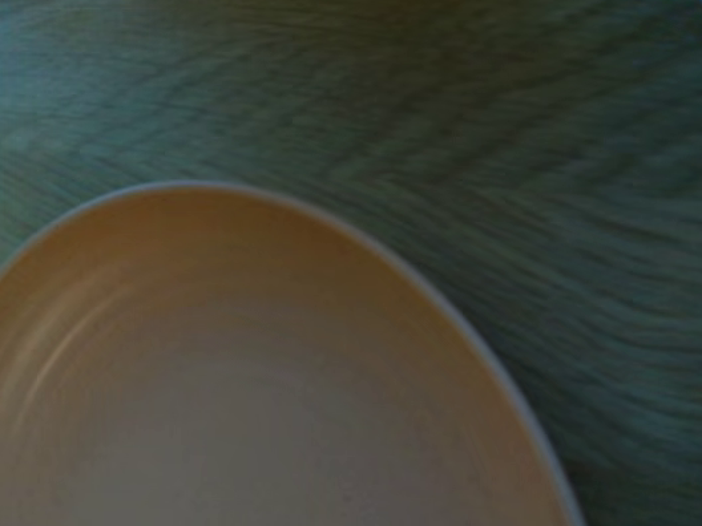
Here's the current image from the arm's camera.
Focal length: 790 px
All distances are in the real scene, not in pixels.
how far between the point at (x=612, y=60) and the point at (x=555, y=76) Just about 0.011 meters.
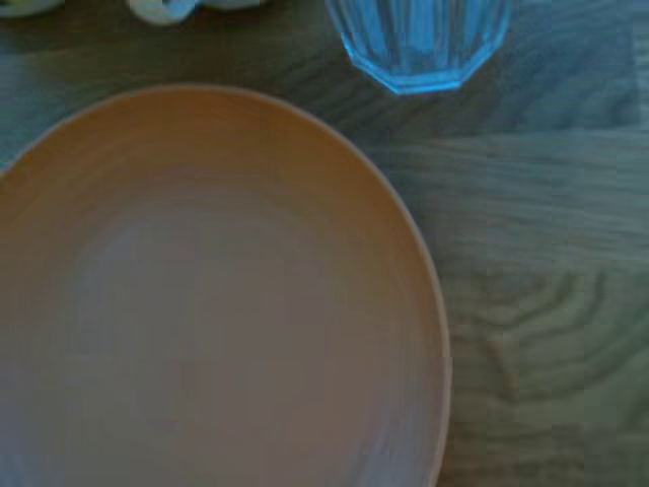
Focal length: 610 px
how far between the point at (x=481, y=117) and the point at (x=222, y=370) Just about 0.156 meters.
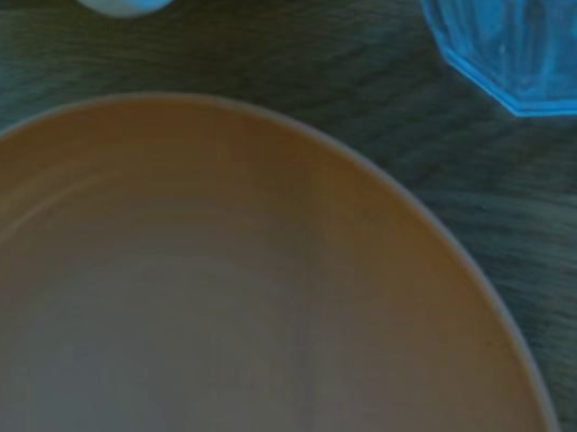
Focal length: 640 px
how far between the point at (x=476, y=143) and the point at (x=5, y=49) Just about 0.173 meters.
